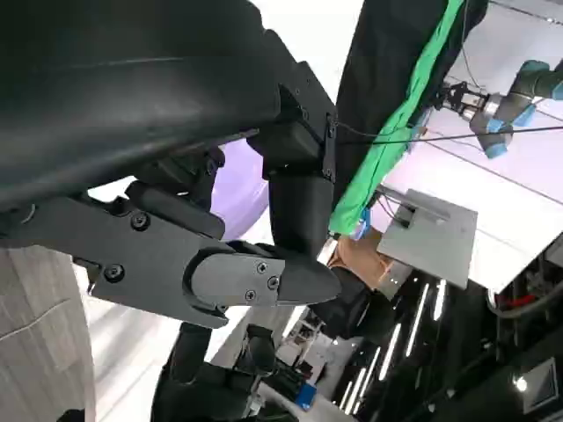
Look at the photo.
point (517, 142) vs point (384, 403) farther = point (384, 403)
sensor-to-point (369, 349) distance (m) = 5.71
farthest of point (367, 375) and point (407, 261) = point (367, 375)
